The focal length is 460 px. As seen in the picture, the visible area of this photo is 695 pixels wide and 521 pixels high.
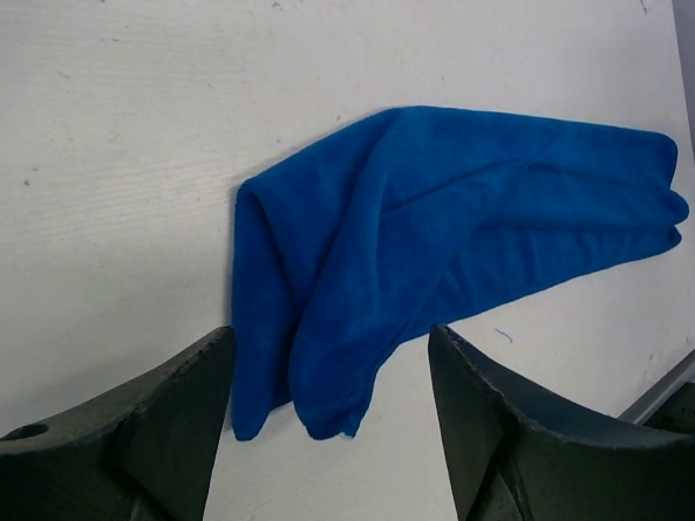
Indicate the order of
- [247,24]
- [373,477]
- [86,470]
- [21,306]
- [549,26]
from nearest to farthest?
[86,470], [21,306], [247,24], [373,477], [549,26]

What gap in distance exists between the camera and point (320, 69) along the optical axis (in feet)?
0.879

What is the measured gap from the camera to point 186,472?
10.2 centimetres

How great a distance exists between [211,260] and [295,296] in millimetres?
47

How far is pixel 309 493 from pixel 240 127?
0.203 meters

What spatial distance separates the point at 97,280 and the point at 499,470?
0.184 m

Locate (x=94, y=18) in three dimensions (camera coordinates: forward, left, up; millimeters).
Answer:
(203, 113, 108)

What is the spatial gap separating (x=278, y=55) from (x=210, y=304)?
141 millimetres

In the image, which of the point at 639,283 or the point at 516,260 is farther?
the point at 639,283

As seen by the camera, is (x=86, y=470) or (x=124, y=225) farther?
(x=124, y=225)

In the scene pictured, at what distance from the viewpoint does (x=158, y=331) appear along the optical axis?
0.701ft

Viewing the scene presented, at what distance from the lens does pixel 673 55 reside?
0.560 m

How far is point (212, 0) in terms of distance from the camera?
0.233 meters

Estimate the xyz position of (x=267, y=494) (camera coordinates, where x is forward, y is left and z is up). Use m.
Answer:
(0.240, 0.042, -0.123)

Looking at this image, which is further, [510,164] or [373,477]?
[510,164]

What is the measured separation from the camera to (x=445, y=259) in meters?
0.314

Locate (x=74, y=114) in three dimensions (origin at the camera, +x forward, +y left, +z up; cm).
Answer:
(19.8, 11.8, 6.3)

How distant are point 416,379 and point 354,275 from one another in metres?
0.090

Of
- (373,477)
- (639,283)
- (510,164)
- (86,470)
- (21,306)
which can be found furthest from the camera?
(639,283)

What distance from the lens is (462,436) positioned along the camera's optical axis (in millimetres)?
107

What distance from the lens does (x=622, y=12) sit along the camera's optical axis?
19.23 inches

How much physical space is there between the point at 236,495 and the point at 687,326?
1.901ft

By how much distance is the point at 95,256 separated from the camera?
20.1 centimetres
